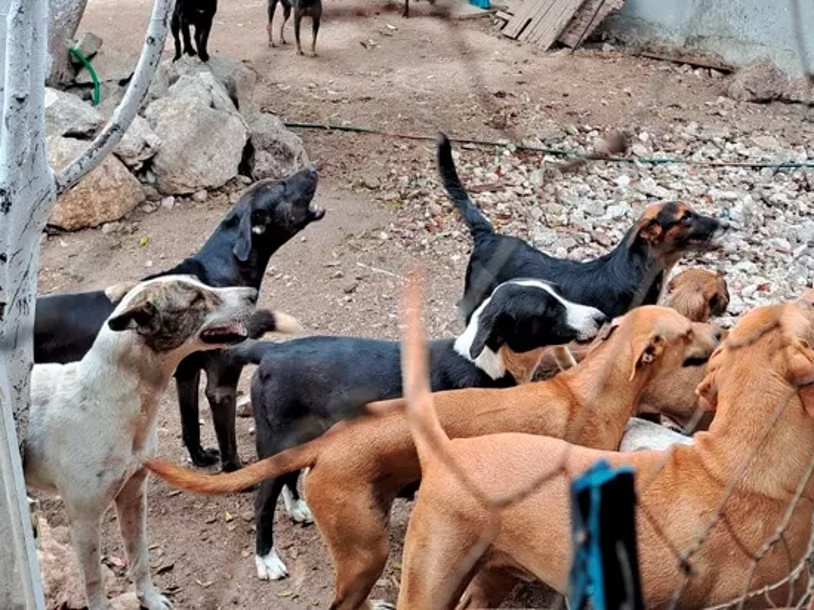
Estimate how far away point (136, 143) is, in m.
5.852
